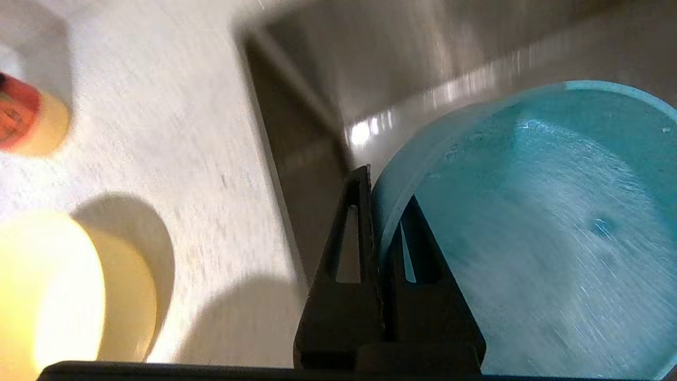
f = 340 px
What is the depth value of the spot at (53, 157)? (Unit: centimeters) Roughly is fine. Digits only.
27
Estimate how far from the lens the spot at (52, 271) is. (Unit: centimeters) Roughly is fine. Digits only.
24
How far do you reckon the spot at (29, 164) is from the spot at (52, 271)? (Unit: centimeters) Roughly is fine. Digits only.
10
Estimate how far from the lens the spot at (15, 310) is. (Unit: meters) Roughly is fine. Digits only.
0.24
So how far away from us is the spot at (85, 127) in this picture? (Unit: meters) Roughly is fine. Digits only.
0.29
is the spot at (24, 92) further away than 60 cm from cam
Nope.
